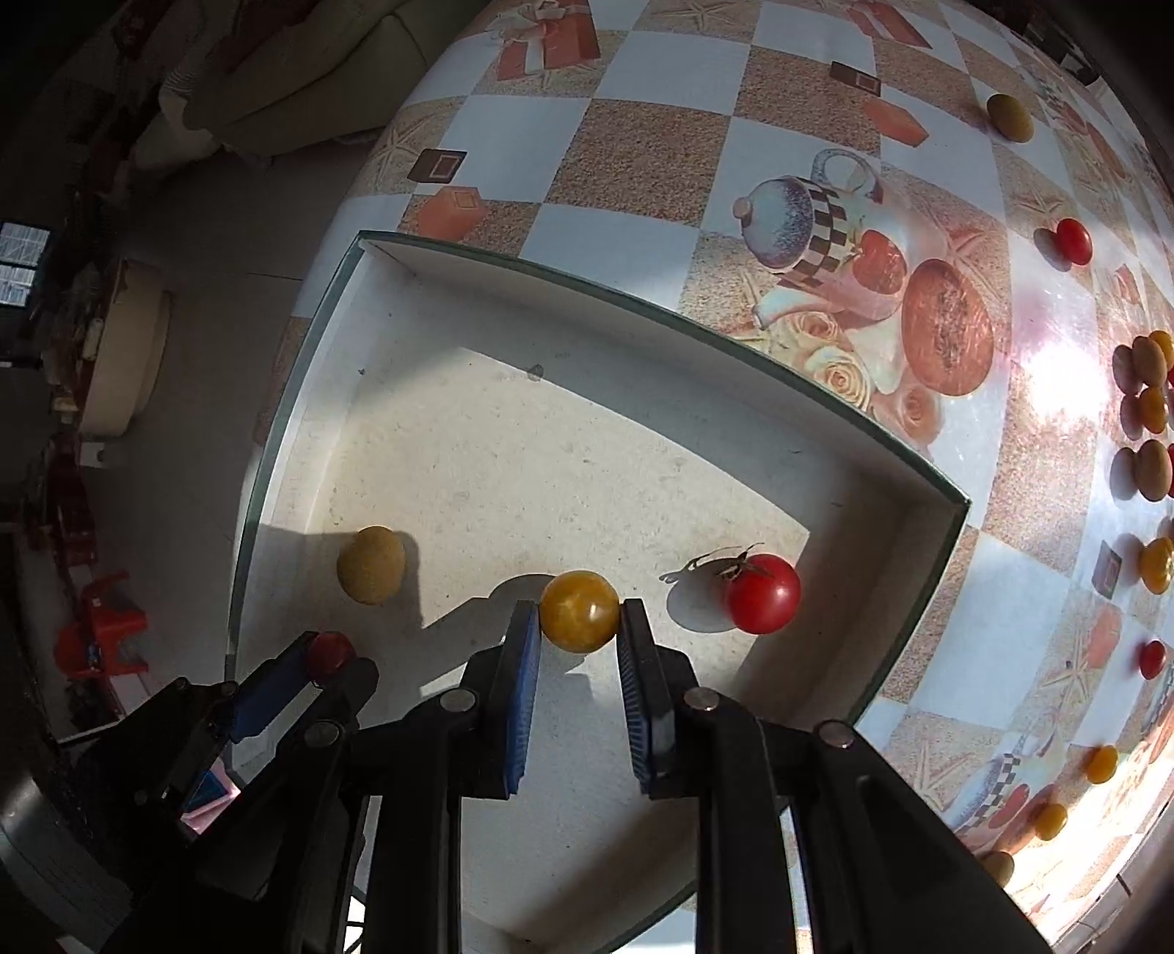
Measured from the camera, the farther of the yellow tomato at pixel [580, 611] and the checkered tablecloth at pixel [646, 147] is the checkered tablecloth.
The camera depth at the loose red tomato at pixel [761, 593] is 4.3 inches.
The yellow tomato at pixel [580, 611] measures 0.8 inches across.
